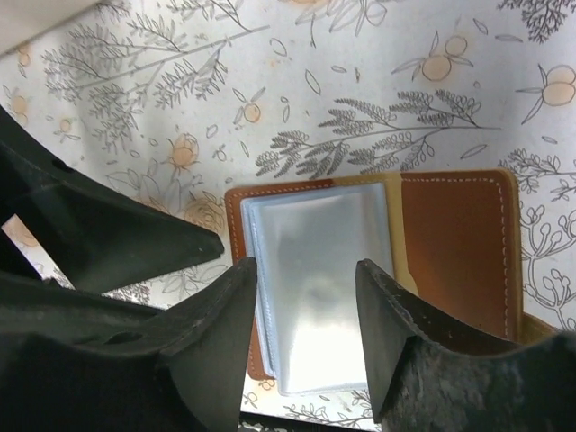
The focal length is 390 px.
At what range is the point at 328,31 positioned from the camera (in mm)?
177

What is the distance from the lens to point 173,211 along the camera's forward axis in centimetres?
22.6

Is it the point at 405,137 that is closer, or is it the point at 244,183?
the point at 405,137

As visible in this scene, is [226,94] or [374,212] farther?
[226,94]

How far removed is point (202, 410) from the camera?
0.08m

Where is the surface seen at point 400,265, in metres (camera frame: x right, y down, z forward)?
(0.048, 0.021, 0.164)

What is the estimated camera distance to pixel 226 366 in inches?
3.83

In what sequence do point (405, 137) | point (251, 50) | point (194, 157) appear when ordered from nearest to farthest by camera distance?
point (405, 137) → point (251, 50) → point (194, 157)

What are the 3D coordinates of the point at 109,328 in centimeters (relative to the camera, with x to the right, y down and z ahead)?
(-5.6, 3.6, 12.4)

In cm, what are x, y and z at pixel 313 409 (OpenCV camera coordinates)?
(1.4, 10.4, 20.7)

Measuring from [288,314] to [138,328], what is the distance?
107 millimetres

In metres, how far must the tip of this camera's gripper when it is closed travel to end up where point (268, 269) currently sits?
0.04

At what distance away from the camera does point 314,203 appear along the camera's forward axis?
172 millimetres

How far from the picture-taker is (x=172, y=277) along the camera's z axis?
0.764 ft

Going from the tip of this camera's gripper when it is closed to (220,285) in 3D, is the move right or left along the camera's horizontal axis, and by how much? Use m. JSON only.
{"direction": "left", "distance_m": 0.026}

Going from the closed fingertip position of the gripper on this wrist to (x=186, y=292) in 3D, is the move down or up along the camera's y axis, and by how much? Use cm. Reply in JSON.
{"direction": "down", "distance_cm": 2.5}

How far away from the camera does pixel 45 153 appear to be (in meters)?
0.18

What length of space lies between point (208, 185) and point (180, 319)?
0.13 meters

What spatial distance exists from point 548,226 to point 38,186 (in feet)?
0.69

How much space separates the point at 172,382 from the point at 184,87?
182mm

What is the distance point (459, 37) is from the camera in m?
0.16

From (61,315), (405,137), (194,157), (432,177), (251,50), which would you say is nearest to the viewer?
(61,315)

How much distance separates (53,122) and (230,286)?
21.0cm

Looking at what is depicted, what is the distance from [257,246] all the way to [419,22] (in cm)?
12.1

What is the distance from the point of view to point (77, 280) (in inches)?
7.45

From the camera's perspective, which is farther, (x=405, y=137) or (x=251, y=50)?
(x=251, y=50)

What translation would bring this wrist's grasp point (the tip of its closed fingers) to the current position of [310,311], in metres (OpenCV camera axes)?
(0.004, 0.024, 0.030)
